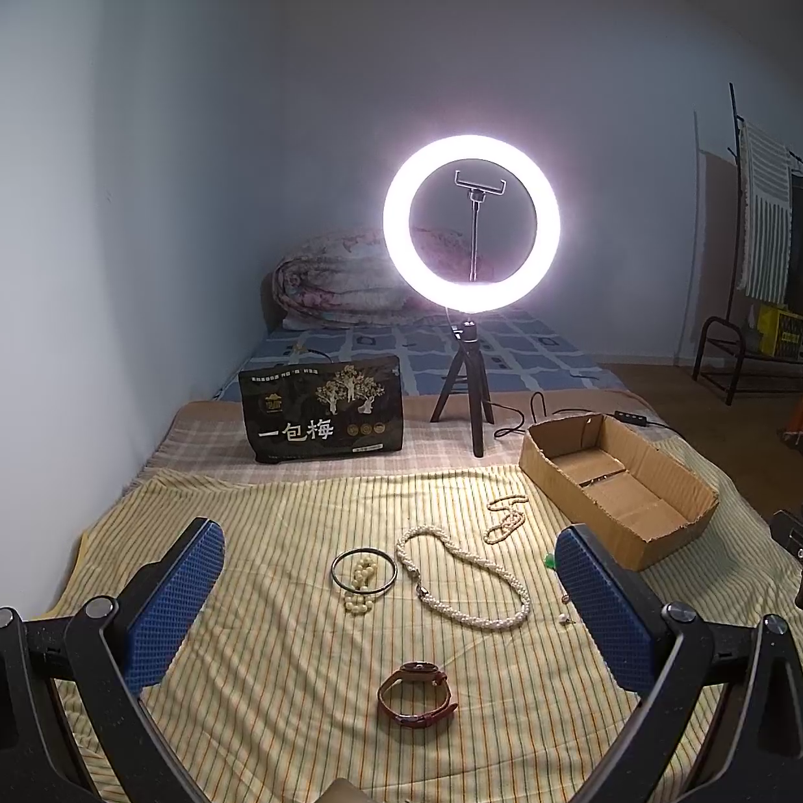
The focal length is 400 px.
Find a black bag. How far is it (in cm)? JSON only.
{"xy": [299, 408], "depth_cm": 57.8}
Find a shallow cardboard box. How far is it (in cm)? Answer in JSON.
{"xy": [645, 505], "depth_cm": 45.1}
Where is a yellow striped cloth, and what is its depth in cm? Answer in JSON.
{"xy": [266, 699], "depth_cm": 26.6}
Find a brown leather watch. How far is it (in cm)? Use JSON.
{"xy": [410, 672], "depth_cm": 27.9}
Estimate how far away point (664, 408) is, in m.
1.467
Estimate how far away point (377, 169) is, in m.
1.520
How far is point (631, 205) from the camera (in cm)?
157.4
